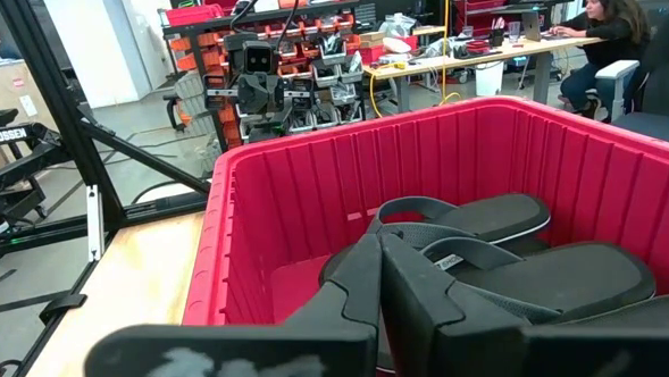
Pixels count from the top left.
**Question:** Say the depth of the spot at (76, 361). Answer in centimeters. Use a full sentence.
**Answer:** Seen from the camera, the spot at (76, 361) lies at a depth of 47.0 cm.

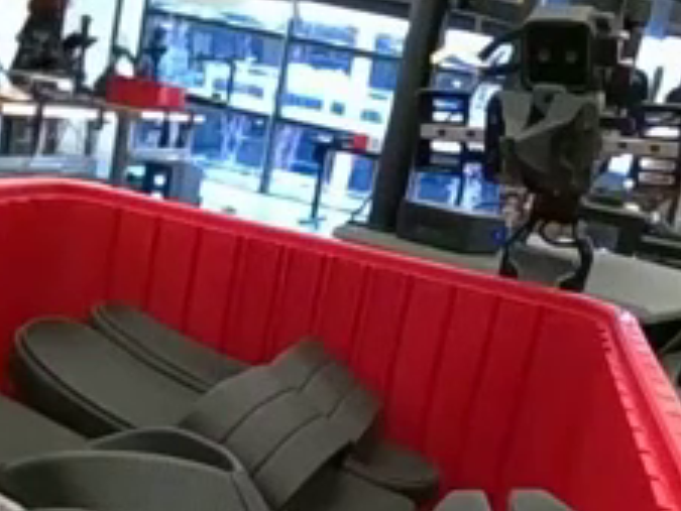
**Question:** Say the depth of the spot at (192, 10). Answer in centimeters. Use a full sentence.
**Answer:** Seen from the camera, the spot at (192, 10) lies at a depth of 649.3 cm.

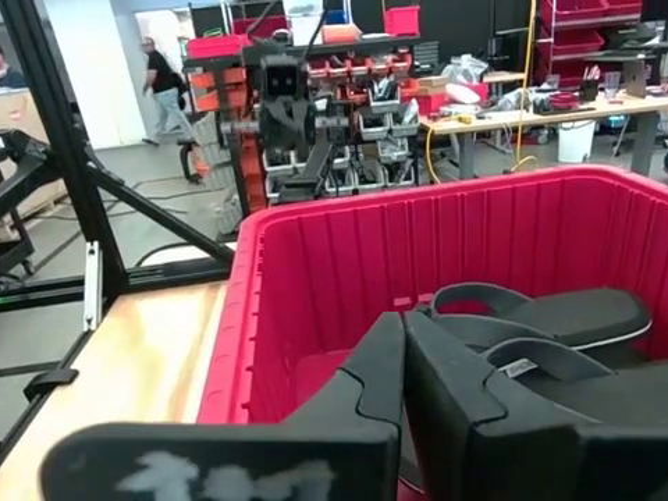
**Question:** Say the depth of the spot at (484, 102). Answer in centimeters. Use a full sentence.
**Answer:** Seen from the camera, the spot at (484, 102) lies at a depth of 272.8 cm.

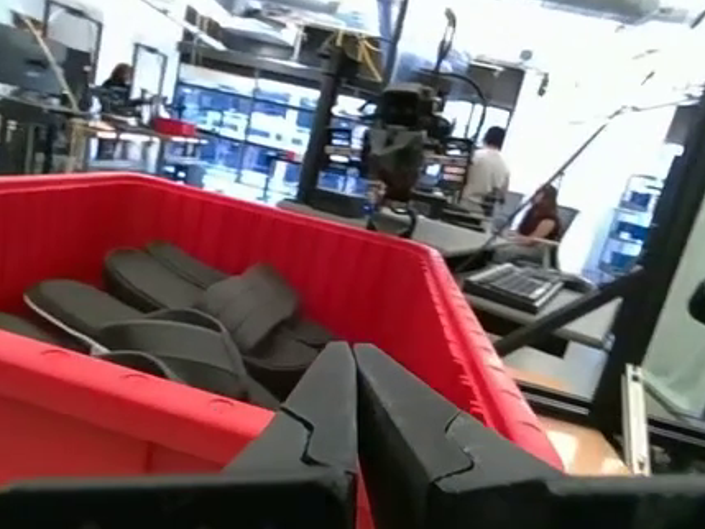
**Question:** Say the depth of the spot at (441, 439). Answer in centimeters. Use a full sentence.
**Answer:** Seen from the camera, the spot at (441, 439) lies at a depth of 6.8 cm.

